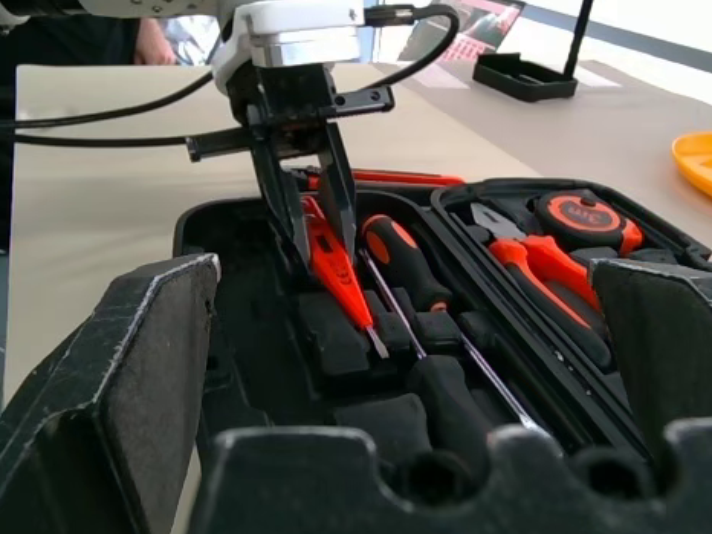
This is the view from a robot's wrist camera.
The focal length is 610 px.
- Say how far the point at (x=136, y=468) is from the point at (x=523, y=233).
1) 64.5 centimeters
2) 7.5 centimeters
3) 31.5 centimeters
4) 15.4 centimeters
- 3) 31.5 centimeters
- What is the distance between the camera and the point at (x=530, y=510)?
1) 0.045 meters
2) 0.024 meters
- 1) 0.045 meters
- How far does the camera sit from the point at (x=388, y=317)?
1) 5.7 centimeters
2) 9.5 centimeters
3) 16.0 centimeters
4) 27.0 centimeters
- 4) 27.0 centimeters
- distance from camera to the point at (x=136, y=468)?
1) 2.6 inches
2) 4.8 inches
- 1) 2.6 inches
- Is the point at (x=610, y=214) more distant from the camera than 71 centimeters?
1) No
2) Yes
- 1) No
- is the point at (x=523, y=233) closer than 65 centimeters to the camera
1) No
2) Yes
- 2) Yes
